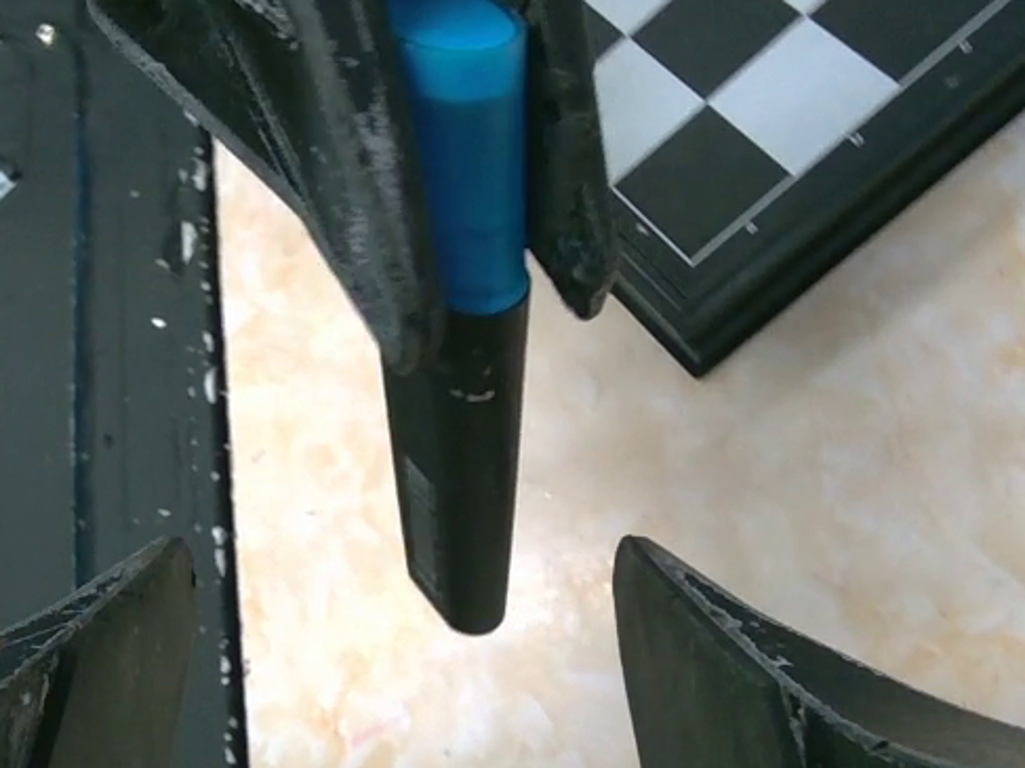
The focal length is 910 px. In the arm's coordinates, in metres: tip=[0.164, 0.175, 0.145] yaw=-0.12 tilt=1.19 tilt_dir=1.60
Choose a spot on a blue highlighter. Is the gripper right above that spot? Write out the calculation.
Blue highlighter: at (461, 32)
Where the gripper would land: (417, 571)
Error right in the picture ≈ 0.031 m
Error up in the picture ≈ 0.041 m
Picture right, in the arm's axes = (cos(yaw), sin(yaw)) = (cos(-0.12), sin(-0.12)) = (0.993, -0.120)
Picture up, in the arm's axes = (-sin(yaw), cos(yaw)) = (0.120, 0.993)
Move = error right × picture right + error up × picture up = 0.031 × (0.993, -0.120) + 0.041 × (0.120, 0.993) = (0.036, 0.037) m
New position = tip + move = (0.164, 0.175) + (0.036, 0.037) = (0.200, 0.212) m
Length of the move = √(0.036² + 0.037²) = 0.052 m
Lined up (within 0.02 m)? 0.052 ≥ 0.02, so no
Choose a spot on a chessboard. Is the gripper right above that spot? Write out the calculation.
Chessboard: at (819, 55)
Where the gripper would land: (417, 571)
Error right in the picture ≈ 0.085 m
Error up in the picture ≈ 0.152 m
Picture right, in the arm's axes = (cos(yaw), sin(yaw)) = (cos(-0.12), sin(-0.12)) = (0.993, -0.120)
Picture up, in the arm's axes = (-sin(yaw), cos(yaw)) = (0.120, 0.993)
Move = error right × picture right + error up × picture up = 0.085 × (0.993, -0.120) + 0.152 × (0.120, 0.993) = (0.103, 0.141) m
New position = tip + move = (0.164, 0.175) + (0.103, 0.141) = (0.267, 0.316) m
Length of the move = √(0.103² + 0.141²) = 0.175 m
Lined up (within 0.02 m)? 0.175 ≥ 0.02, so no
